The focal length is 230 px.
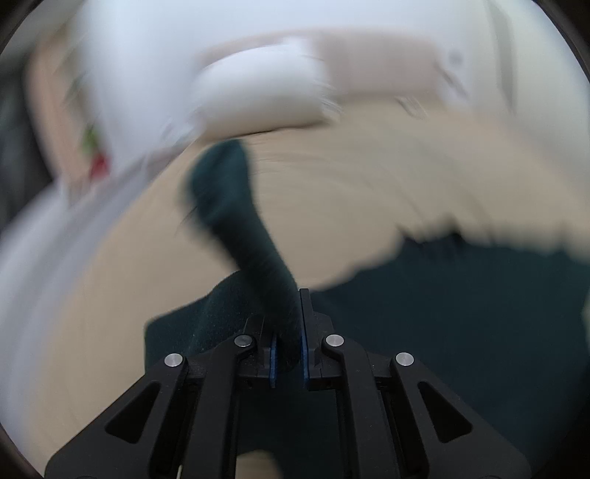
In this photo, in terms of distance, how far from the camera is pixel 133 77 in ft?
3.41

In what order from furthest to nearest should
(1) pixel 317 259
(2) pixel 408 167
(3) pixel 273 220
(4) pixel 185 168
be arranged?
(4) pixel 185 168 > (2) pixel 408 167 > (3) pixel 273 220 > (1) pixel 317 259

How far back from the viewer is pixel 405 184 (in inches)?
15.22

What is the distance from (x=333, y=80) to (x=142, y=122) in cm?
139.0

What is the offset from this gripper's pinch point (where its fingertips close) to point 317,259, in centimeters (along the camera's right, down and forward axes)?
(3.4, -1.2, 13.2)

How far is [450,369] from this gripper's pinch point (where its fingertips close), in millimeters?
156

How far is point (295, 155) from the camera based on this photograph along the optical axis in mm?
567

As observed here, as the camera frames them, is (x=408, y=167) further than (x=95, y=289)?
Yes

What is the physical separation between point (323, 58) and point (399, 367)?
1.67 m

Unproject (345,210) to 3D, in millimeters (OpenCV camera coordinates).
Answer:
(86, -44, 337)

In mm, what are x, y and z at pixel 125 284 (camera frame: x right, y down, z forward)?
(-239, 65, 267)

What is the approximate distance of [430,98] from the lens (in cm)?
126.5

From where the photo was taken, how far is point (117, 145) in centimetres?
125.9

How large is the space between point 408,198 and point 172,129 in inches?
64.37

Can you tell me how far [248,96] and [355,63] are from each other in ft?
3.12

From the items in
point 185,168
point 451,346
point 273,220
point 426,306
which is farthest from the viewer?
point 185,168

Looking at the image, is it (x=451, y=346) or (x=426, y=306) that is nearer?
(x=451, y=346)

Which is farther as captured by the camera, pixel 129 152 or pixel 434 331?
pixel 129 152

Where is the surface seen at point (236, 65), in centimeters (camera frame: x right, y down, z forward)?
(-22.9, -76.1, 76.1)

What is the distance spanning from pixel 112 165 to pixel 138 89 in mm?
610

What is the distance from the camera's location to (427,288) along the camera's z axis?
0.664ft

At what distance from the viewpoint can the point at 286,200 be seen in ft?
1.26

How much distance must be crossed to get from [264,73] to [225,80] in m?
0.17

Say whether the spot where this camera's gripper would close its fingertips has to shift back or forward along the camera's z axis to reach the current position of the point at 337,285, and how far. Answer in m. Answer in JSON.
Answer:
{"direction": "forward", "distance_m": 0.098}

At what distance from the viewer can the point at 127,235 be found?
0.37 m

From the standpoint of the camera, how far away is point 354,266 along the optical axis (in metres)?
0.24

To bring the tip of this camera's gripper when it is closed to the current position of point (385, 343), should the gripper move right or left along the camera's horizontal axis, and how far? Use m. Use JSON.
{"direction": "right", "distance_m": 0.084}
